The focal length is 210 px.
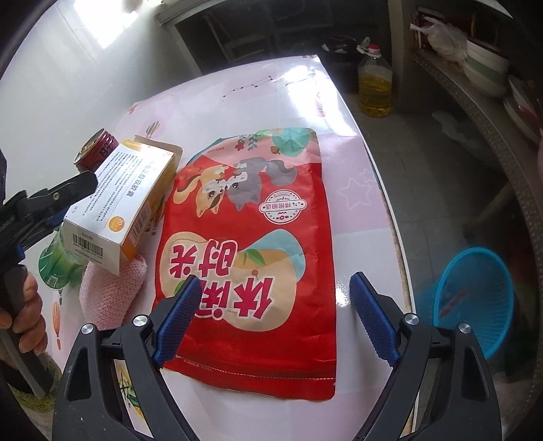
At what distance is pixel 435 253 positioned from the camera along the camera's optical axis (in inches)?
19.17

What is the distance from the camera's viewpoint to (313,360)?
0.09 meters

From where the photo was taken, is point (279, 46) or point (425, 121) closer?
point (425, 121)

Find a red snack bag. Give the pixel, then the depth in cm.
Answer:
(251, 258), 11.4 cm

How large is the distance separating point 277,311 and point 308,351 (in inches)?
1.07

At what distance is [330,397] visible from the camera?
8.1 cm

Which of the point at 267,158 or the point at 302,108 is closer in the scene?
the point at 267,158

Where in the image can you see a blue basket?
[475, 302]

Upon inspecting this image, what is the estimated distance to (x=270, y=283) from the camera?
4.13 inches

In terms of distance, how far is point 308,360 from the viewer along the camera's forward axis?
0.09 m

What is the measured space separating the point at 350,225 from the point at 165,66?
1.02m

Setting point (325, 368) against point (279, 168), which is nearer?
point (325, 368)

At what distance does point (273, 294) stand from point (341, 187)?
0.10m

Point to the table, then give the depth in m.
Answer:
(367, 163), 0.155 m

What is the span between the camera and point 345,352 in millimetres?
99

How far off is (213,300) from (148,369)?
0.217ft

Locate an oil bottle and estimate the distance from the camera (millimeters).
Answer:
[375, 85], 662 millimeters

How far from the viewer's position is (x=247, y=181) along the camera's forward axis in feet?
0.45

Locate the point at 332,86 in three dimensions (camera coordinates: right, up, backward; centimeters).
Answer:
(6.8, 17.5, -21.7)

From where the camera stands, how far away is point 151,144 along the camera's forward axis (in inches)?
6.86

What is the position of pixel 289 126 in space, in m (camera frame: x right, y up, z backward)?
(0.011, 0.102, -0.200)
